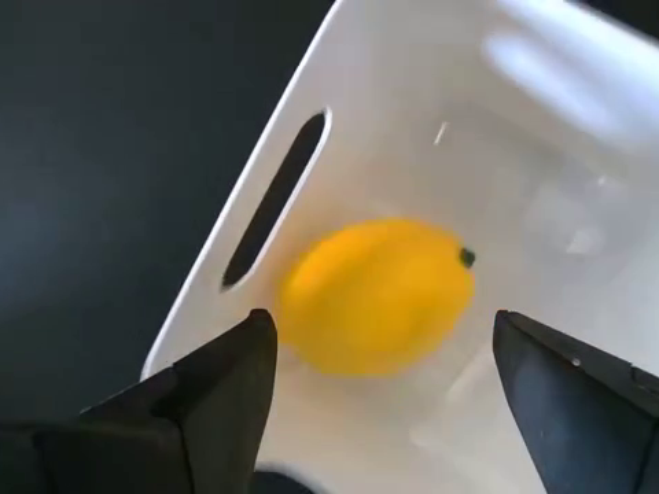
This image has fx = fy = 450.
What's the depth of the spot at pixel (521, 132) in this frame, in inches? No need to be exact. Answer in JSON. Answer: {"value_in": 6}
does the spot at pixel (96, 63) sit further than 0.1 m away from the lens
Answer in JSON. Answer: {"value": true}
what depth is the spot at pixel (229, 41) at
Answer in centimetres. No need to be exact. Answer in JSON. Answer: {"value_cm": 19}
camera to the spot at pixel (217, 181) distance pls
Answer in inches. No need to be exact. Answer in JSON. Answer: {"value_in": 8}
